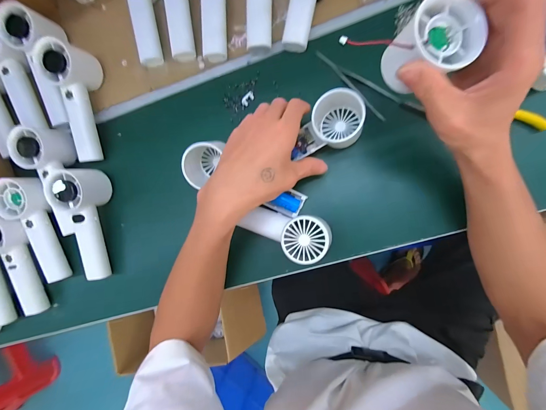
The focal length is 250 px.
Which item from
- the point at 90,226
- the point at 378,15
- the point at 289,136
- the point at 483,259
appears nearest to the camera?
the point at 289,136

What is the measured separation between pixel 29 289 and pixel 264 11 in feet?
1.72

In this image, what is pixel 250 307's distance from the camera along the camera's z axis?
3.244 ft

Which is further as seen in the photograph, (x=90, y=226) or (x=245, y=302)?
(x=245, y=302)

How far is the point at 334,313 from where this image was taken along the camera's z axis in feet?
1.55

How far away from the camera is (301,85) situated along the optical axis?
0.34m

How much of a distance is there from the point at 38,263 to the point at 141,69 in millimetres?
329

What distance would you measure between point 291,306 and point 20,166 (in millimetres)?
504

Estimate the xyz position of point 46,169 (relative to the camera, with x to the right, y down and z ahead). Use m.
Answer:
(-0.324, -0.051, 0.351)

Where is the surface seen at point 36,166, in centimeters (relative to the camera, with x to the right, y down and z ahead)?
(-33.2, -5.5, 34.5)

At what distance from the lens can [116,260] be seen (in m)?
0.38

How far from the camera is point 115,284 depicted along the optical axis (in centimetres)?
38.1

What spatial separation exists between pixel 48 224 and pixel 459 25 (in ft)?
1.76

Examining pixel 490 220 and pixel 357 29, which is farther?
pixel 357 29

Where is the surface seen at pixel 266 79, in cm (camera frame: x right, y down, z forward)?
(-0.9, -17.4, 34.2)

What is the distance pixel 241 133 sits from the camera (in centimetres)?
25.0

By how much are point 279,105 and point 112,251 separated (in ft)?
1.08

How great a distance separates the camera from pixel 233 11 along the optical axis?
350 mm

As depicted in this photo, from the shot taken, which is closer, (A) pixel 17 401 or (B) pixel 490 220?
(B) pixel 490 220

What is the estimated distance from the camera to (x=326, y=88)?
0.33 metres

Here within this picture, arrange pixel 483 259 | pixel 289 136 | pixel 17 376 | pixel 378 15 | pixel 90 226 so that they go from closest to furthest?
1. pixel 289 136
2. pixel 483 259
3. pixel 378 15
4. pixel 90 226
5. pixel 17 376

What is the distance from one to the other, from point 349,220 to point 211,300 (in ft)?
0.70

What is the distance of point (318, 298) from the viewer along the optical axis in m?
0.51
